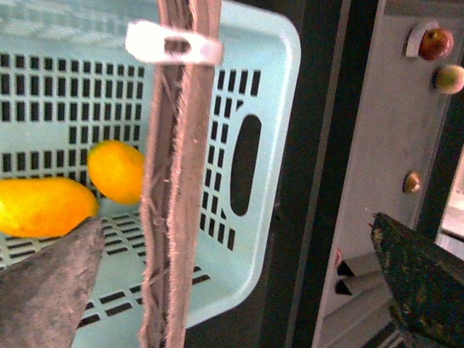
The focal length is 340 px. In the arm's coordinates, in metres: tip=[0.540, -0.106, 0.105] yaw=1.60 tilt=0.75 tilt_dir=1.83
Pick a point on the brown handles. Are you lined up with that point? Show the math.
Brown handles: pixel (180, 166)
Going straight down, the gripper lands at: (184, 188)
Gap right in the image ≈ -0.002 m
Gap up in the image ≈ 0.008 m
Image right, in the arm's axes = (cos(yaw), sin(yaw)) = (cos(1.60), sin(1.60)) = (-0.029, 1.000)
Image up, in the arm's axes = (-sin(yaw), cos(yaw)) = (-1.000, -0.029)
Move = gap right × image right + gap up × image up = -0.002 × (-0.029, 1.000) + 0.008 × (-1.000, -0.029) = (-0.008, -0.002) m
New position = tip + move = (0.540, -0.106) + (-0.008, -0.002) = (0.532, -0.108) m
Distance to move = √((-0.008)² + (-0.002)²) = 0.008 m
Lined up (within 0.02 m)? 0.008 < 0.02, so yes
